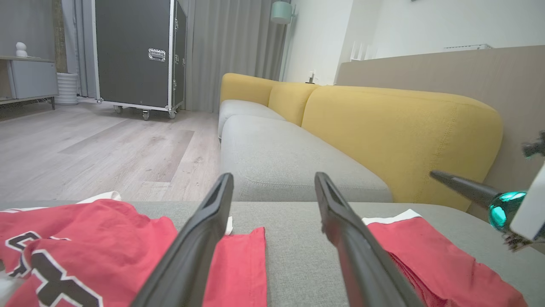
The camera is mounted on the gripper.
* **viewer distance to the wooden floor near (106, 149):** 1.369 m
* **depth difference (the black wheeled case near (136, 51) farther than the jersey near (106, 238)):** 1.784 m
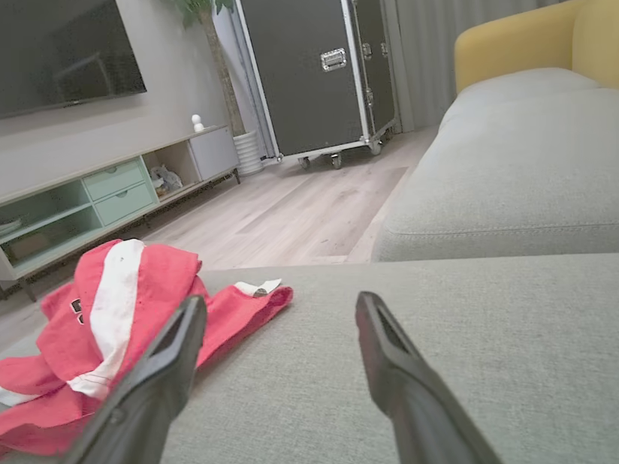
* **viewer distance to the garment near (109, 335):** 0.308 m
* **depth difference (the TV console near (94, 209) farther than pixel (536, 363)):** 1.759 m
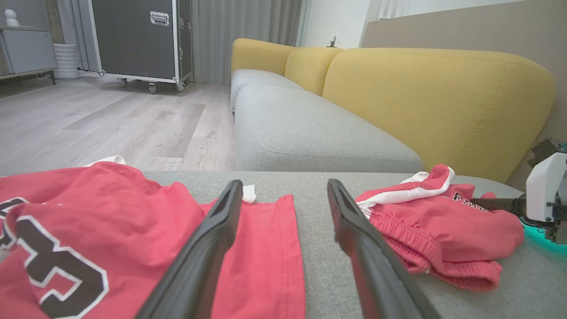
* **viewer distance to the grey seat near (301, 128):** 0.655 m
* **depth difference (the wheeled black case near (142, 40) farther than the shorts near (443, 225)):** 1.712 m
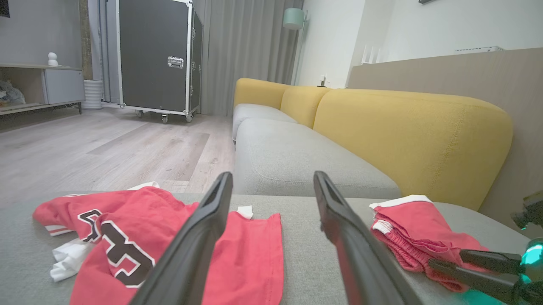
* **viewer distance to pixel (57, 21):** 2.077 m
